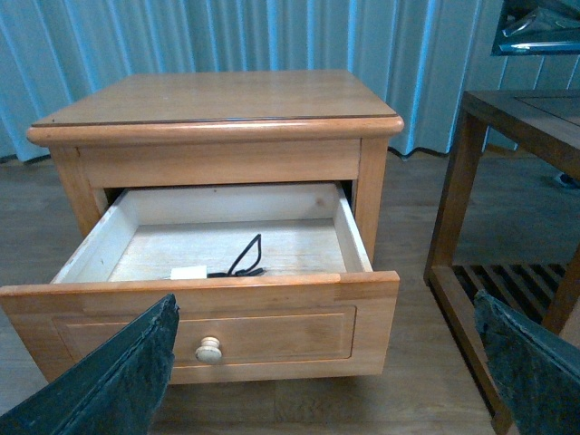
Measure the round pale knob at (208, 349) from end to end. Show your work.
Actual size: about 2.4 cm
Edges: (208, 337), (208, 363)
Apparent size = 363 - 337 = 26 px
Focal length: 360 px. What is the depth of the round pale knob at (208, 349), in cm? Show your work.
Distance = focal length * actual size / apparent size = 360 * 2.4 / 26 = 33.2 cm
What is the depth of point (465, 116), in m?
0.672
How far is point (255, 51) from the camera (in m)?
1.450
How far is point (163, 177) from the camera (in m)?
0.488
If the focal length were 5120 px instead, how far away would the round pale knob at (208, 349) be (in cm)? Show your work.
Distance = focal length * actual size / apparent size = 5120 * 2.4 / 26 = 472.6 cm
